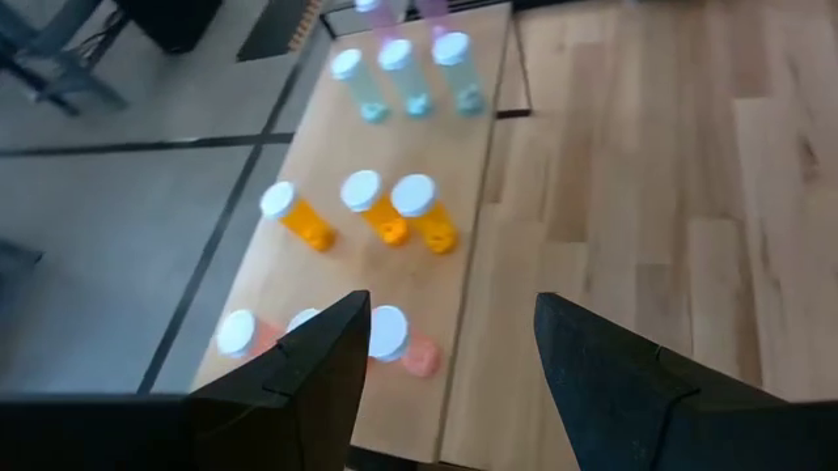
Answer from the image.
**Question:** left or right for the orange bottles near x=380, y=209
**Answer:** left

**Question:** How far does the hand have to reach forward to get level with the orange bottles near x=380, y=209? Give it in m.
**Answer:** 0.172 metres.

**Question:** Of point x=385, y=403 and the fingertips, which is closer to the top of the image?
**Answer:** The fingertips.

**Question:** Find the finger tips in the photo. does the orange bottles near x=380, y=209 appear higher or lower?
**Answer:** Higher.

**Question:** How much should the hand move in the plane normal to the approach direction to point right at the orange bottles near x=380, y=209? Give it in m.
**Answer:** Left 0.038 metres; down 0.022 metres.

